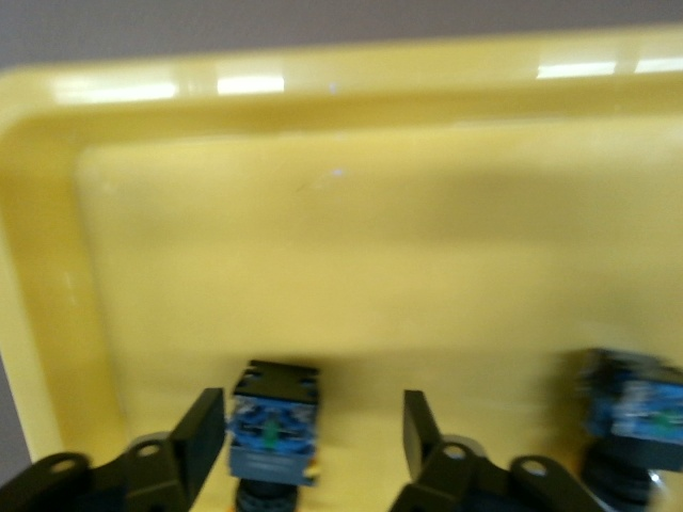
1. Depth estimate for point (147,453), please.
110 millimeters from the camera.
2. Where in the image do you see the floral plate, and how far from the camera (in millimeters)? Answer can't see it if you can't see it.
can't see it
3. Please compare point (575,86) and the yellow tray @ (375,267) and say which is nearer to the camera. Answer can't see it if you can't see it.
Should be point (575,86).
